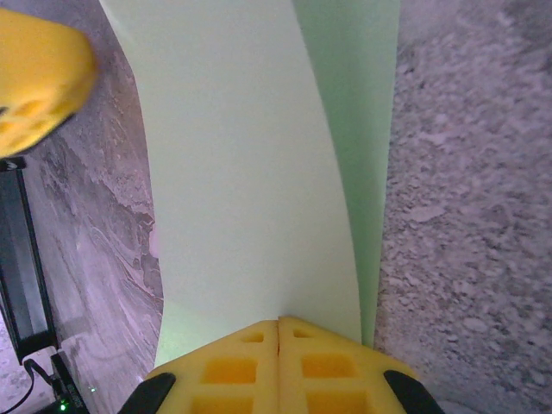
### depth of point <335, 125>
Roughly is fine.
67 mm

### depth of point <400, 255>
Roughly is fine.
64 mm

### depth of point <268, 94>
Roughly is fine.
78 mm

